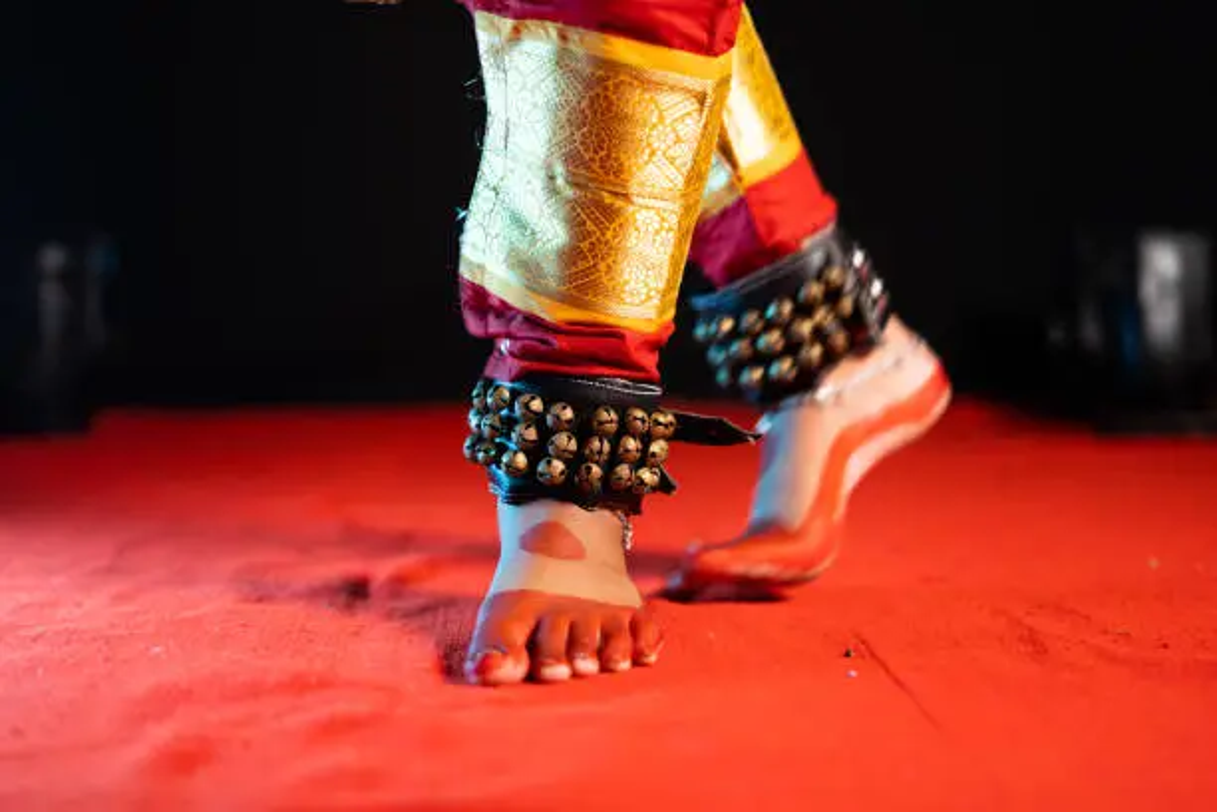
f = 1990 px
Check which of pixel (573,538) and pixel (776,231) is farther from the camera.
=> pixel (776,231)
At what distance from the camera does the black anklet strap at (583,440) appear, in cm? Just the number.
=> 100.1
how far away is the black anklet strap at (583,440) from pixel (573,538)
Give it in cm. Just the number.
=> 5.1
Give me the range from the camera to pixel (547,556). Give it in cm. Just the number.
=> 100.2
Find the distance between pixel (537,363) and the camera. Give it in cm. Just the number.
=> 100.0
